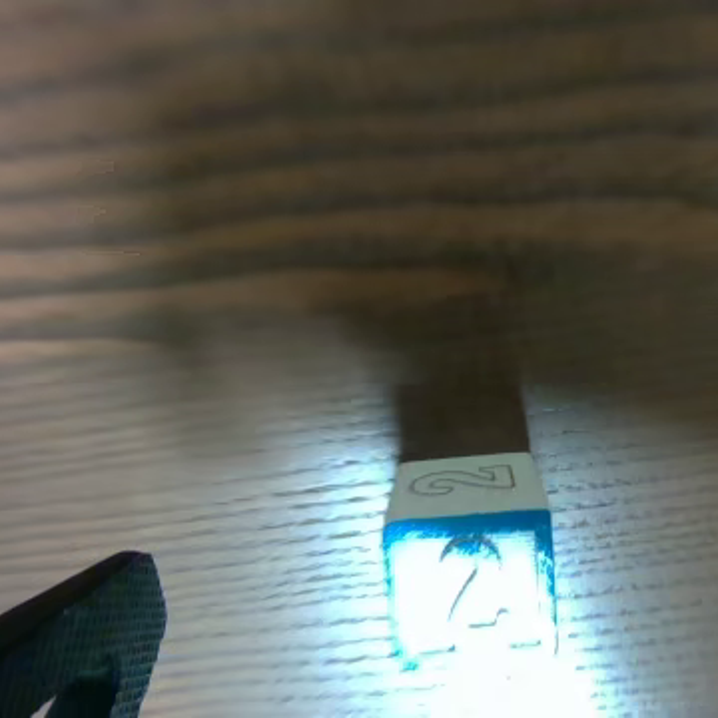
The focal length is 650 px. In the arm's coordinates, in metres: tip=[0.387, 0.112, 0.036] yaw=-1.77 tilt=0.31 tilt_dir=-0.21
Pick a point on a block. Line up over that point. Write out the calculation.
Block: pixel (467, 519)
Spot straight below the gripper: (445, 541)
Gap right in the picture: about 0.004 m
Gap up in the picture: about 0.004 m
Picture right, in the arm's axes = (cos(yaw), sin(yaw)) = (cos(-1.77), sin(-1.77)) = (-0.198, -0.980)
Picture up, in the arm's axes = (-sin(yaw), cos(yaw)) = (0.980, -0.198)
Move = gap right * picture right + gap up * picture up = 0.004 * (-0.198, -0.980) + 0.004 * (0.980, -0.198) = (0.003, -0.005) m
New position = tip + move = (0.387, 0.112) + (0.003, -0.005) = (0.390, 0.107) m
Length of the move = sqrt(0.003^2 + (-0.005)^2) = 0.006 m
Lined up to begin with (within 0.02 m)? 0.006 < 0.02, so yes
